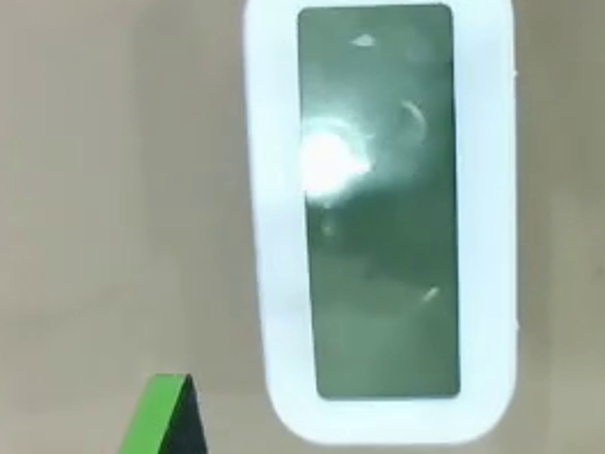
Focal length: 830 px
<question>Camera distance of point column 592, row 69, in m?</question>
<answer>0.245</answer>
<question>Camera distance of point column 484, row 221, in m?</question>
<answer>0.216</answer>
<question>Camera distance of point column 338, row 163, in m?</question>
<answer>0.218</answer>
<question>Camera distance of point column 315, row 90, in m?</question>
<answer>0.214</answer>
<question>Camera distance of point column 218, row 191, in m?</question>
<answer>0.275</answer>
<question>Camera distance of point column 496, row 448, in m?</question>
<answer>0.281</answer>
